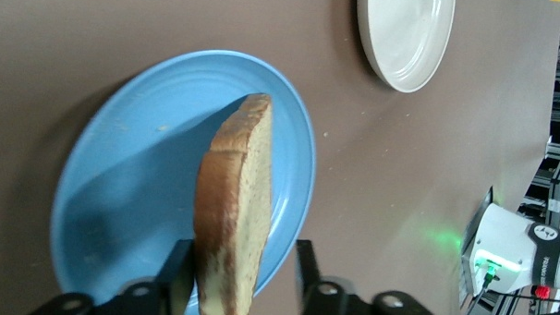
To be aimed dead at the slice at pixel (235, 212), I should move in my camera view up.
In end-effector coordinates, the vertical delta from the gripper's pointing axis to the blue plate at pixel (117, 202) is 0.9 centimetres up.
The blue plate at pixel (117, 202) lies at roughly 21.7 centimetres from the camera.
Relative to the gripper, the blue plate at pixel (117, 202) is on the left.
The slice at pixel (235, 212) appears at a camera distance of 14.9 centimetres.
